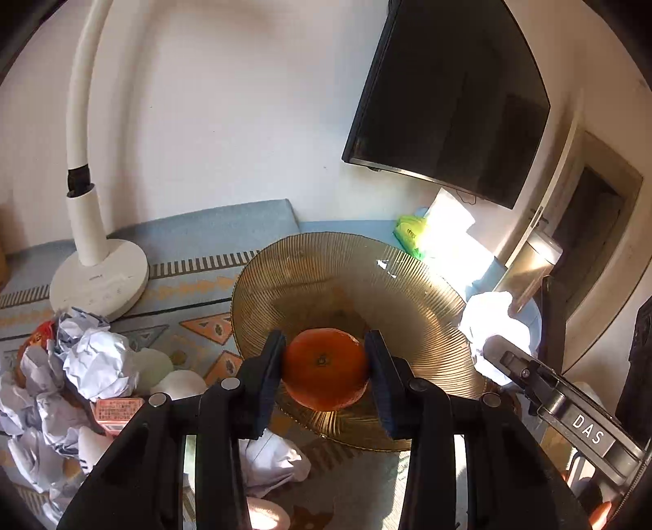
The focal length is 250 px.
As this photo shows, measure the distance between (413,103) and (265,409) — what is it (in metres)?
0.404

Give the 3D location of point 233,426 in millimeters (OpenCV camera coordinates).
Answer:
(-26, 45, 60)

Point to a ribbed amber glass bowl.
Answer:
(346, 277)

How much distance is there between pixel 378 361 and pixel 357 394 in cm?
2.0

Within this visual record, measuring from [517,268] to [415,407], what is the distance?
39.4 centimetres

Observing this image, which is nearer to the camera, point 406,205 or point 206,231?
point 206,231

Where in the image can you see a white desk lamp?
(98,277)

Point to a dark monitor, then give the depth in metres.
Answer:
(448, 94), 0.309 metres

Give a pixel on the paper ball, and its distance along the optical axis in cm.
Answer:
[493,326], 16.2 cm

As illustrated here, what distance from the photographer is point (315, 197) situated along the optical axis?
0.458 metres

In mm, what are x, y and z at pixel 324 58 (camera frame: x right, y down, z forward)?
(3, -326, 278)

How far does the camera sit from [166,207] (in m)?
0.319

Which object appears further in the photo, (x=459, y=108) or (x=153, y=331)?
(x=459, y=108)

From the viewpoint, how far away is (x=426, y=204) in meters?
0.645

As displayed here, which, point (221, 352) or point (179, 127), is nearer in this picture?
point (221, 352)

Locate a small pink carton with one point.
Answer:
[118,410]

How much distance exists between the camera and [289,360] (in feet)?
0.331

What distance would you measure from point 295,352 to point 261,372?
0.022 m

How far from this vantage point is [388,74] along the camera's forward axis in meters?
0.251

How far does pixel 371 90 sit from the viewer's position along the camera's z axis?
10.28 inches

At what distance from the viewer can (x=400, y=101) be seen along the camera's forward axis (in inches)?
11.28

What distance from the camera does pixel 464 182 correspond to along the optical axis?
0.497m
